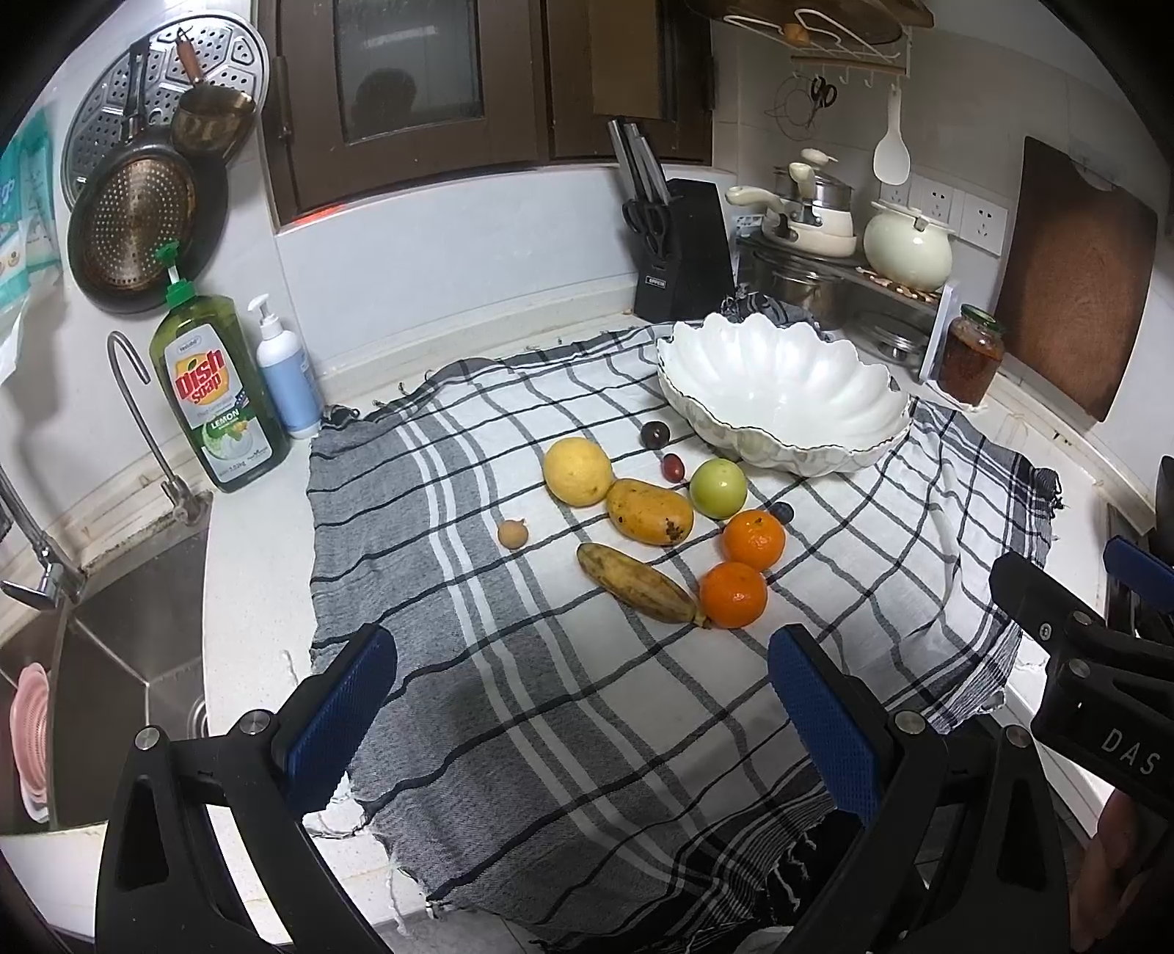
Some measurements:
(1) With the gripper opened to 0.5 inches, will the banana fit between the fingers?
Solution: No.
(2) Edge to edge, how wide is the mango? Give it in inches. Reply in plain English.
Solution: 1.8 inches or so.
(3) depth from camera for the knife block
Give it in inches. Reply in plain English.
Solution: Depth: 22.4 inches.
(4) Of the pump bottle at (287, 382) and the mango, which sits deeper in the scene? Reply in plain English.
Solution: The pump bottle sits farther back.
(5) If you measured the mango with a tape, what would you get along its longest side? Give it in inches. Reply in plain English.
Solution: 2.8 inches or so.
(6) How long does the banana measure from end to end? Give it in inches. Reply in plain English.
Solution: My estimate is 4.1 inches.
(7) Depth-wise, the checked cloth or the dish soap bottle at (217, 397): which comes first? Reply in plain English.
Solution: The nearer one is the checked cloth.
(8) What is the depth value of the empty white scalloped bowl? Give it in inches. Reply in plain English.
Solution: 19.4 inches from the camera.
